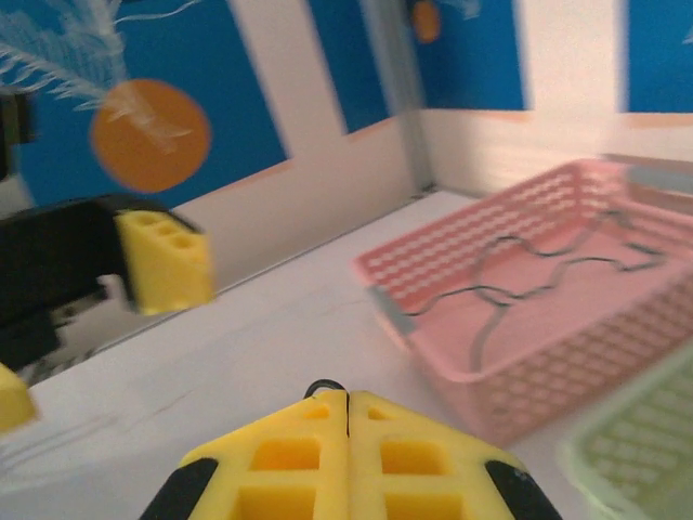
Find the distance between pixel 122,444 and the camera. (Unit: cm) About 41.5 cm.
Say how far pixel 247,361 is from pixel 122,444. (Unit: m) Approximately 0.143 m.
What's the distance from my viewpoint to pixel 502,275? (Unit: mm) 458 mm from the camera.
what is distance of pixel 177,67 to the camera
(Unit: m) The camera is 0.612 m from pixel 177,67.
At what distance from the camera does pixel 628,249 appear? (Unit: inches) 16.9 in from the camera.
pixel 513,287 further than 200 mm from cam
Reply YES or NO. YES
